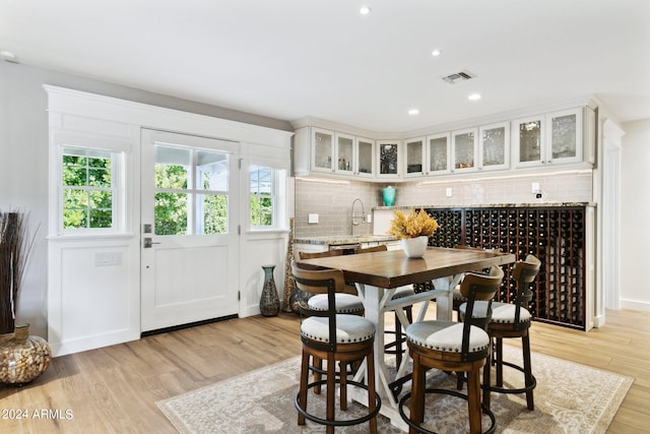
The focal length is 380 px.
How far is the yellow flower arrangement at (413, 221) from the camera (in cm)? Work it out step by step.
Edge pixels: (388, 229), (439, 225)
Physical size ≈ 37.9 cm
Apparent size = √((439 − 388)² + (229 − 225)²) = 51 px
Distance = focal length × physical size / apparent size = 380 × 37.9 / 51 = 282.4 cm
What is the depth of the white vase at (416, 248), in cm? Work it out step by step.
Edge pixels: (402, 245), (427, 245)
Physical size ≈ 19.5 cm
Apparent size = 427 − 402 = 25 px
Distance = focal length × physical size / apparent size = 380 × 19.5 / 25 = 296.4 cm
